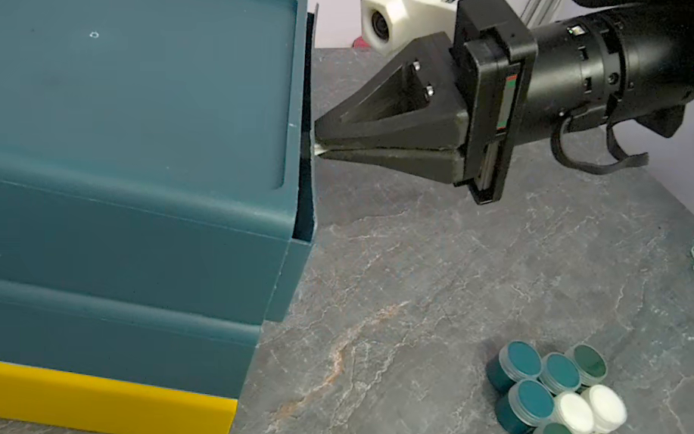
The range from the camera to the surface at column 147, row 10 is 26 centimetres.
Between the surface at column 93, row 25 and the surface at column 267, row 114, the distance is 10 centimetres.
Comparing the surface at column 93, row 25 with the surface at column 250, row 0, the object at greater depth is the surface at column 250, row 0.
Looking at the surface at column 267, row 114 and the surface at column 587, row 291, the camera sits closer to the surface at column 267, row 114.
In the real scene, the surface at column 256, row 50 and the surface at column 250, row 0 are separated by 5 centimetres, point to point.
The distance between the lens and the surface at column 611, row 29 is 27 centimetres.
